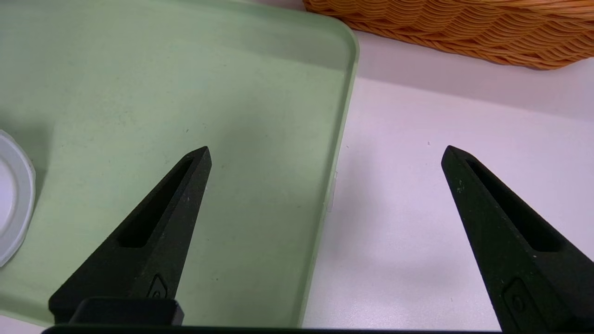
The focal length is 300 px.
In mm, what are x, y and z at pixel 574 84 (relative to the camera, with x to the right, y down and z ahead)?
(225, -69, 244)

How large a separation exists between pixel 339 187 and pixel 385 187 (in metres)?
0.03

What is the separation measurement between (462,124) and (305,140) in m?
0.12

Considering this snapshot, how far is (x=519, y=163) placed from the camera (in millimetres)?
224

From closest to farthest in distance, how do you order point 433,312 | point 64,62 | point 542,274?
point 542,274
point 433,312
point 64,62

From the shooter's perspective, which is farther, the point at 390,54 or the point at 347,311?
the point at 390,54

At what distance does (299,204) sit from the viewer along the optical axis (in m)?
0.21

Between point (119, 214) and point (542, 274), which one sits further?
point (119, 214)

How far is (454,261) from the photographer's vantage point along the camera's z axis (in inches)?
8.02

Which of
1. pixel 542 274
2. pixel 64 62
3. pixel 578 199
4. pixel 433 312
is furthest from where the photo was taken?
pixel 64 62

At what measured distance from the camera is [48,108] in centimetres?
23.9

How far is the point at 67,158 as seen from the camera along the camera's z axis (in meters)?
0.23

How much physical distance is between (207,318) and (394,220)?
141 millimetres

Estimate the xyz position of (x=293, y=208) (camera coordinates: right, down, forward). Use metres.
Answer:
(-0.004, 0.028, 0.214)

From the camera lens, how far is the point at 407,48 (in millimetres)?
255

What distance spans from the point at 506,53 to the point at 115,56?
31.9cm

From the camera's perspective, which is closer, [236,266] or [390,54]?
[236,266]

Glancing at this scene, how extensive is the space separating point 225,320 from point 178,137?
0.14 m

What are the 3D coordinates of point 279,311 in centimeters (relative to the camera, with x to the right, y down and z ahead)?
(-1.3, 9.2, 19.4)

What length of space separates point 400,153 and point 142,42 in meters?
0.23

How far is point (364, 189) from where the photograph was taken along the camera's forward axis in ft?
0.72

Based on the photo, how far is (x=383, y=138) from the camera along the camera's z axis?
9.09 inches

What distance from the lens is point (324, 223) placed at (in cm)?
21.2
